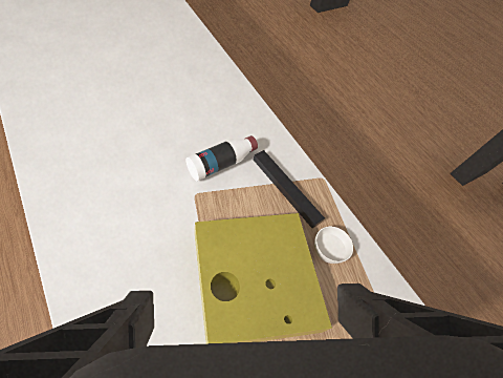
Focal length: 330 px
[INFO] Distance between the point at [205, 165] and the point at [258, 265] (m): 0.198
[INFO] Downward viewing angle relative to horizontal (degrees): 56
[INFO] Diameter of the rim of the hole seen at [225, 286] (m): 0.043
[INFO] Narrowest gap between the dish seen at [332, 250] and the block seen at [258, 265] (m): 0.023
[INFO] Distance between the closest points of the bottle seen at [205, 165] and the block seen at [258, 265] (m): 0.093
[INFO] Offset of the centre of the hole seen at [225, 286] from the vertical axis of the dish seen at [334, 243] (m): 0.203
